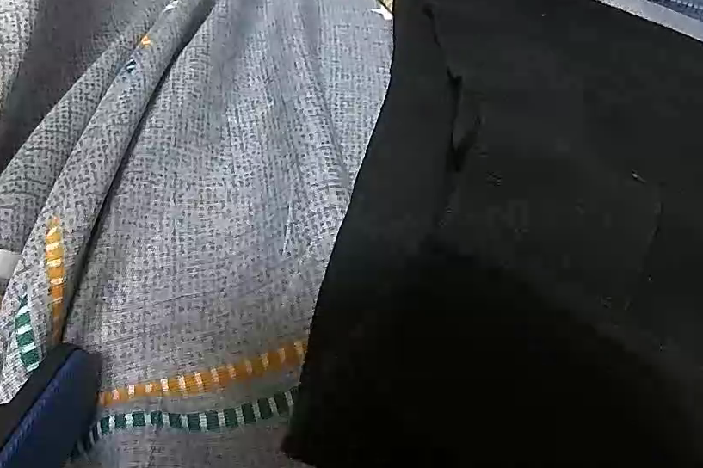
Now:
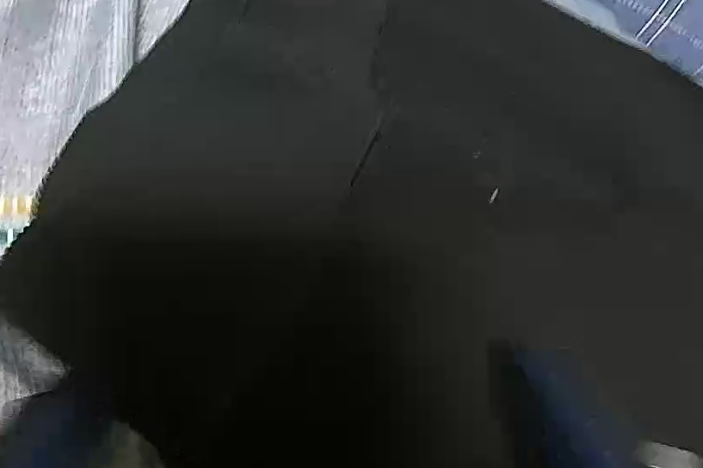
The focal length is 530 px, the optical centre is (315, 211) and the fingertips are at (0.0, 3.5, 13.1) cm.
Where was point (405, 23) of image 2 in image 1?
[603, 93]
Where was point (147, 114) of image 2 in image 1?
[405, 235]
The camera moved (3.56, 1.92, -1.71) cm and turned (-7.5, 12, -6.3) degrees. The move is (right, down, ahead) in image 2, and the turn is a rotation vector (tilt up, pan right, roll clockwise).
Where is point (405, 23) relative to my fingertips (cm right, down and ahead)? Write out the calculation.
Same point in image 1: (603, 93)
Lens distortion: too large to triangulate
Depth ~ 19.9 cm
Right of the camera ~ 3.6 cm
Down from the camera ~ -7.4 cm
Offset = (right, down, depth) - fingertips = (3.6, -7.4, 19.9) - (0.0, 3.5, 13.1) = (3.6, -10.9, 6.8) cm
Is that point where the fingertips would close? no
